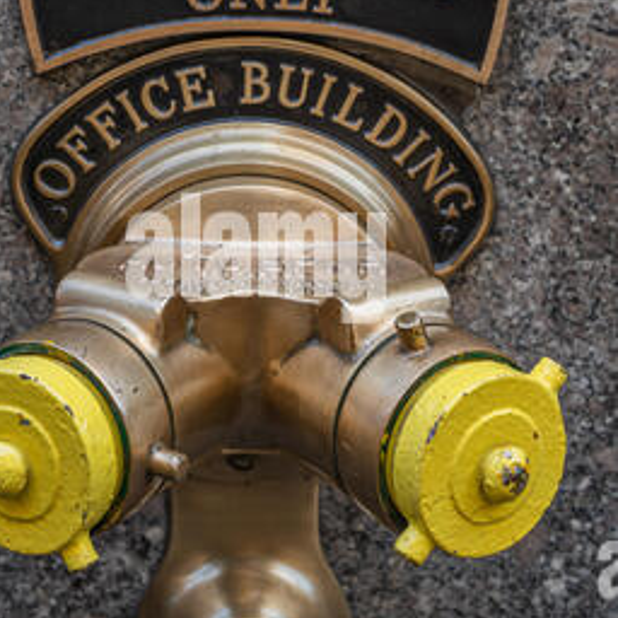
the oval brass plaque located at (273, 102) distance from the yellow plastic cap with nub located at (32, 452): 33.9 cm
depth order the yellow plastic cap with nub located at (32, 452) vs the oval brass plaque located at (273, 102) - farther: The oval brass plaque
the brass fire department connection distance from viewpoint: 111.7 cm
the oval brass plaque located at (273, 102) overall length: 24.1 cm
